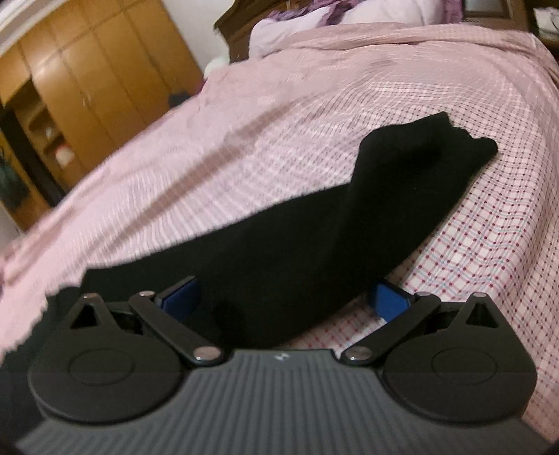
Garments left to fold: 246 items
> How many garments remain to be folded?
There are 246 items remaining to be folded.
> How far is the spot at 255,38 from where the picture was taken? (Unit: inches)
~42.5 inches
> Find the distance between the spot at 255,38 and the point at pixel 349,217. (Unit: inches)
~52.3 inches
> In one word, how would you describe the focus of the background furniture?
Blurry.
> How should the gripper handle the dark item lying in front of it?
It should pinch a raised fold of the fabric gently and lift slowly, so that the cloth beneath is not caught as well.
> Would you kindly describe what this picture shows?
A two-fingered black gripper with blue parts is positioned over a black piece of fabric on a pink checked bed covering, with wooden furniture in the background.
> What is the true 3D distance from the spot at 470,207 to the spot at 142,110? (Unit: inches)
~108.8 inches
